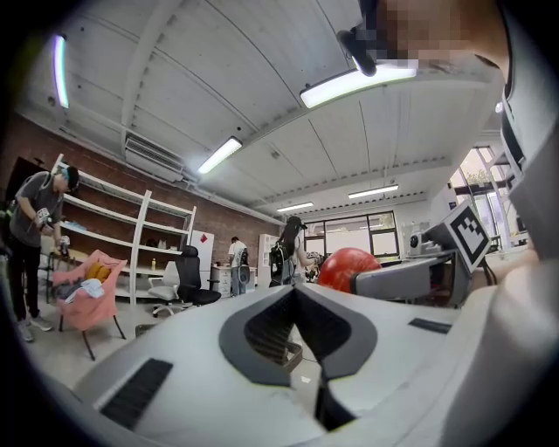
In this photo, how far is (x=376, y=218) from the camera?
367.3 centimetres

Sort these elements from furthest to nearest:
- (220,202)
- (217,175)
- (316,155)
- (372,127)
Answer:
(220,202) → (217,175) → (316,155) → (372,127)

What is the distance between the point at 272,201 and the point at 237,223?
1.21 metres

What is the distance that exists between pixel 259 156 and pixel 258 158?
5.0cm

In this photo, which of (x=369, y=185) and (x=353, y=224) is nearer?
(x=369, y=185)

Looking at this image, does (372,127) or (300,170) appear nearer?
(372,127)

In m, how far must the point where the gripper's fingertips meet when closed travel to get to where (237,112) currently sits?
1.92

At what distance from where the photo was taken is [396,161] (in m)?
1.91

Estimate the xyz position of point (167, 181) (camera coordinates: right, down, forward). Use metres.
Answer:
(-2.430, -0.821, 2.074)

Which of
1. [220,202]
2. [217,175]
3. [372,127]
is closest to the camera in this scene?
[372,127]

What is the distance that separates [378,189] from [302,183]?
1618 millimetres

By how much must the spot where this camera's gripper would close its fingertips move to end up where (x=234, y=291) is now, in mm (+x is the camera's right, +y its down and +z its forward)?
(-1135, 1457, 2427)

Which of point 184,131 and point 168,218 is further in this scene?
point 168,218

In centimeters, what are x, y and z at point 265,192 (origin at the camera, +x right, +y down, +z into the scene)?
(-53.0, -74.2, 329.3)

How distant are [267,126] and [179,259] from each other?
215.3 centimetres

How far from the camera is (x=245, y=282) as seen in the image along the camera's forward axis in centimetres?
261.6

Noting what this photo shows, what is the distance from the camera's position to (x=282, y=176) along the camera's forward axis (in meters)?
2.66

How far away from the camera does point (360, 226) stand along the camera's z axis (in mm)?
3836

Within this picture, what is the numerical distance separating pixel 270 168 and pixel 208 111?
141.7 cm

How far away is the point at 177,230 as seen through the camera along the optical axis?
1.92 metres

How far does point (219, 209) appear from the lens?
3.23 meters

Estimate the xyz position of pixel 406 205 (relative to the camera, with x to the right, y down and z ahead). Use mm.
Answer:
(3585, -474, 3124)

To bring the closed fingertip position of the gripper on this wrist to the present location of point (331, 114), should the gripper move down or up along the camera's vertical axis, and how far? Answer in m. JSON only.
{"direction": "up", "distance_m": 1.366}

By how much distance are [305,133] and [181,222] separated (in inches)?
112.68

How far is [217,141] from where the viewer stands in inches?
66.54

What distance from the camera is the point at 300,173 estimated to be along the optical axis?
2.54m

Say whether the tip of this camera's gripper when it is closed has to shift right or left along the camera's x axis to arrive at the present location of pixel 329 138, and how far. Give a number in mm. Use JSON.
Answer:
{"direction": "right", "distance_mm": 615}
